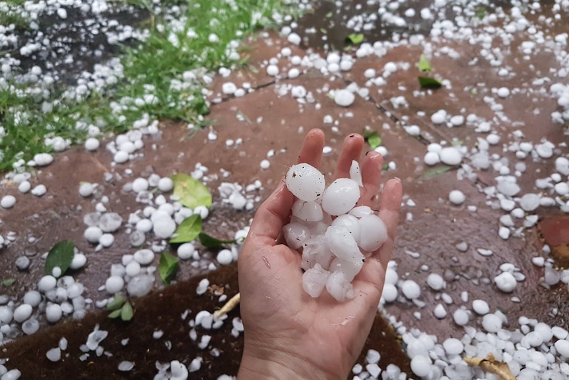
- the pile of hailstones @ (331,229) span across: 6 cm.
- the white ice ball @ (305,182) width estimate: 2 cm.
